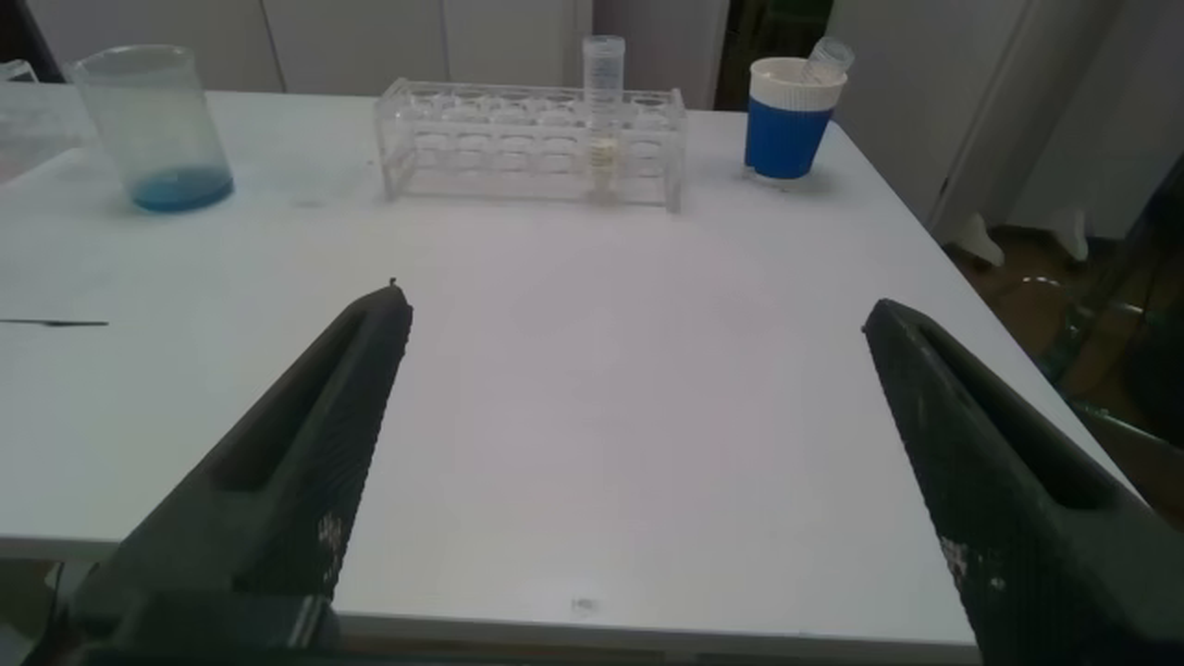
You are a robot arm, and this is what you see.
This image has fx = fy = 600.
To reach the horizontal middle of the picture, the blue-and-white paper cup must slide left.
In this photo, the way the blue-and-white paper cup must go, left or right, to reach the emptied graduated tube is left.
